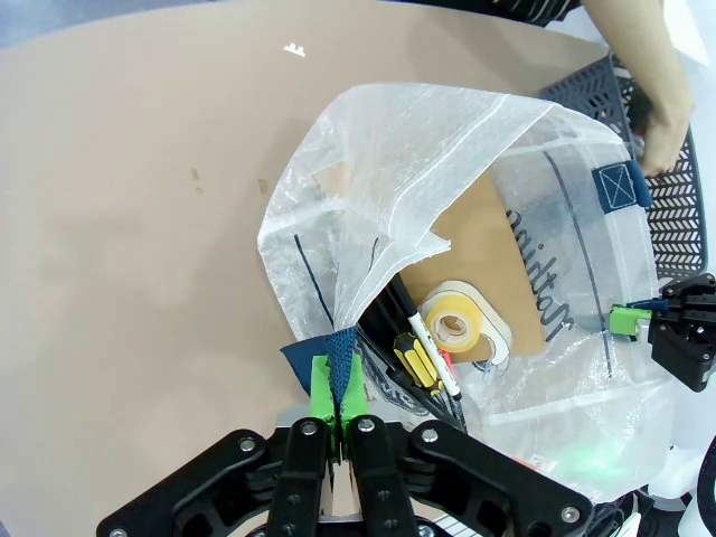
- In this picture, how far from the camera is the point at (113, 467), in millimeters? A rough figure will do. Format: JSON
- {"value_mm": 295}
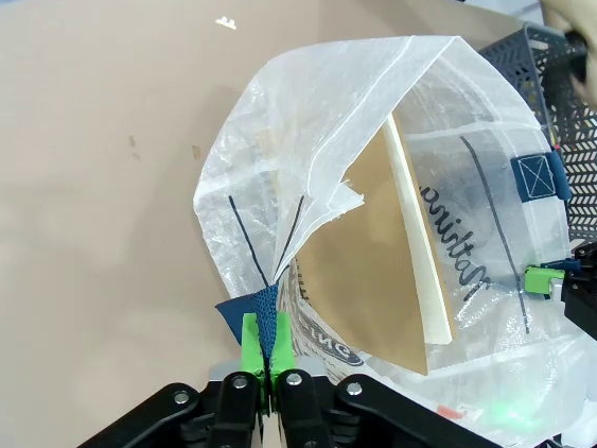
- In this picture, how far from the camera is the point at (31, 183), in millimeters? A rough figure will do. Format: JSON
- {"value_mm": 284}
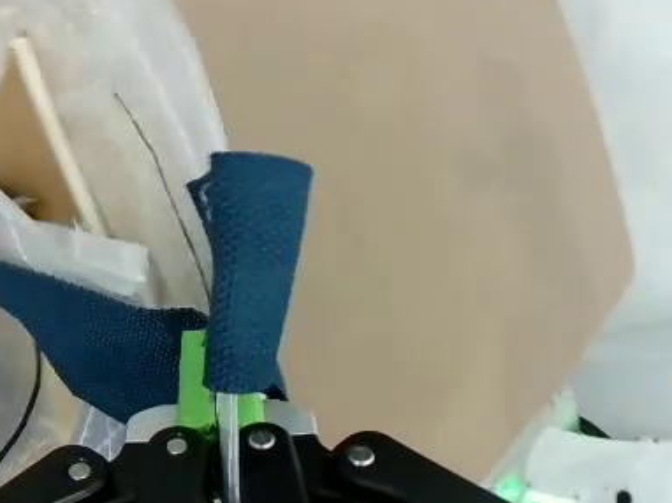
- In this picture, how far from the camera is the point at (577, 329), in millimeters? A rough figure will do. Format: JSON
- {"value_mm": 667}
